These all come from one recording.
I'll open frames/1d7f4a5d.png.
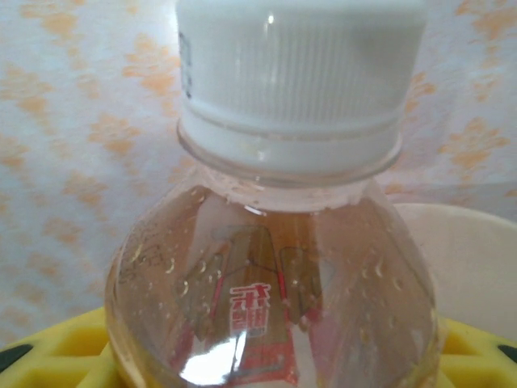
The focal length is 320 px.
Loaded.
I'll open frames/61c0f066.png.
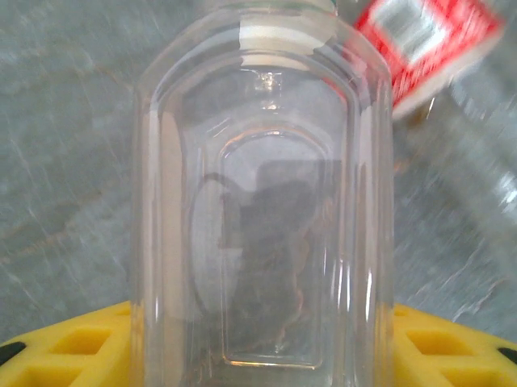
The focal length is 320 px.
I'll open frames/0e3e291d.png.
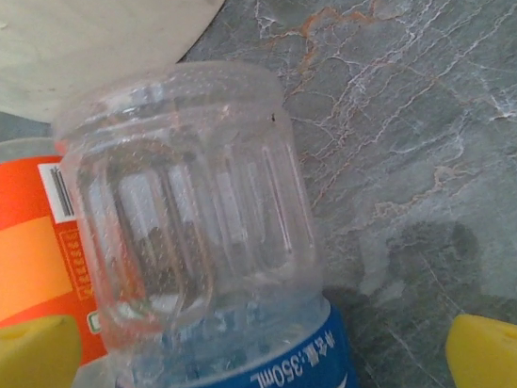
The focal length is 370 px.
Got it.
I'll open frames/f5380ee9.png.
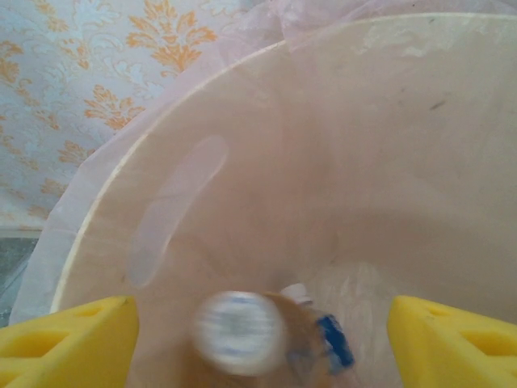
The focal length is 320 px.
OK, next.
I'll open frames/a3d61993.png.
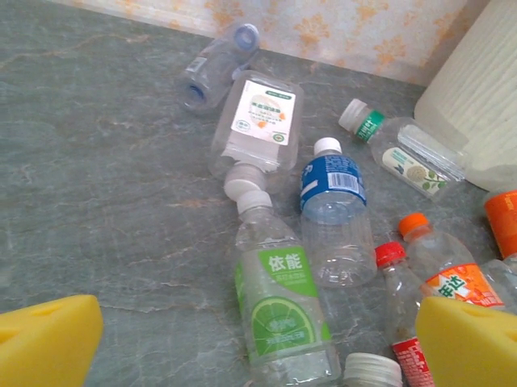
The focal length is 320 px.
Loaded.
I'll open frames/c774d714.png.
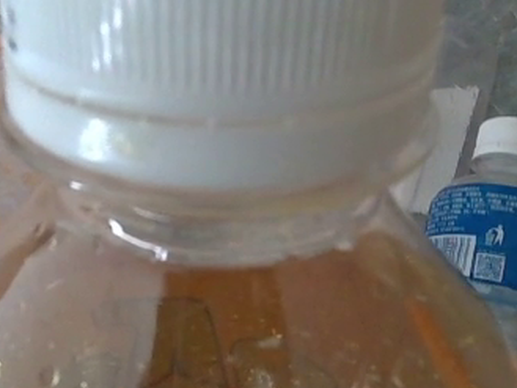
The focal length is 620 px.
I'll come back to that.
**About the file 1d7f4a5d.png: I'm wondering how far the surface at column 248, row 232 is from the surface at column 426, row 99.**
21.7 cm.

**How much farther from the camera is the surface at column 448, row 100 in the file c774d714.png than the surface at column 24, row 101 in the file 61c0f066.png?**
22.5 cm.

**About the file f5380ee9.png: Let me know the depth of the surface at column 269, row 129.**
18.1 cm.

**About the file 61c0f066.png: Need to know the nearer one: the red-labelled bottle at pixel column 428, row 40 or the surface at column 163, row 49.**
The red-labelled bottle at pixel column 428, row 40.

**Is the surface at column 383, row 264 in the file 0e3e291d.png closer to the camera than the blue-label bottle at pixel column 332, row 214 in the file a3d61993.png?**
Yes.

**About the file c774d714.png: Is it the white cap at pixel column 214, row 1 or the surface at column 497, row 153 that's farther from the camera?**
The surface at column 497, row 153.

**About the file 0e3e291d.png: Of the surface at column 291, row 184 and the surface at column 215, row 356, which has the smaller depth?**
The surface at column 215, row 356.

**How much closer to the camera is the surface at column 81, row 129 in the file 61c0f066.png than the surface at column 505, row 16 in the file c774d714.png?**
21.7 cm.

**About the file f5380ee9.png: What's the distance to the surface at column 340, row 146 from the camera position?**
21.3 cm.

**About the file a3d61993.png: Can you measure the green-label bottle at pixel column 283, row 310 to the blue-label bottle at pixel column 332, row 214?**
10.0 cm.

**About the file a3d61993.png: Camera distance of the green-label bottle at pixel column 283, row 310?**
22.3 cm.

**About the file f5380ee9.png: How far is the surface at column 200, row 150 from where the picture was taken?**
15.7 cm.

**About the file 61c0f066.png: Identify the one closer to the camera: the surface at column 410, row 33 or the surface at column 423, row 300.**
The surface at column 410, row 33.

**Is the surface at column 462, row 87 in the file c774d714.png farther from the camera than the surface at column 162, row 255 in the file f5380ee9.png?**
Yes.

